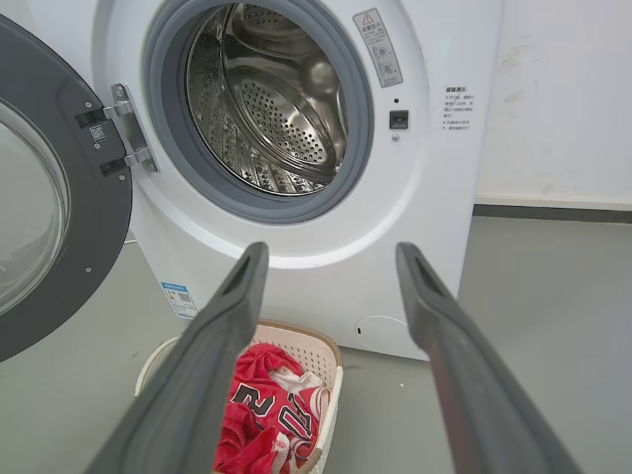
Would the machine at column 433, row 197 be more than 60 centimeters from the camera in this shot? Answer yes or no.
No.
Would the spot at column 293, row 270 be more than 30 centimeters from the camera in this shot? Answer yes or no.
Yes.
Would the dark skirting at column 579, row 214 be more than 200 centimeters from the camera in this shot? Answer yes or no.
No.
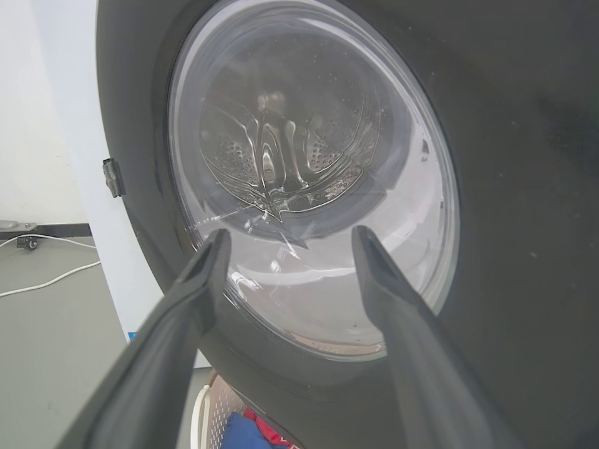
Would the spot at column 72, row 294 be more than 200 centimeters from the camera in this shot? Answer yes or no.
No.
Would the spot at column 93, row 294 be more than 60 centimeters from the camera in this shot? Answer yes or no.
Yes.
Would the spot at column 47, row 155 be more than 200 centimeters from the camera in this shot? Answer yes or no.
No.
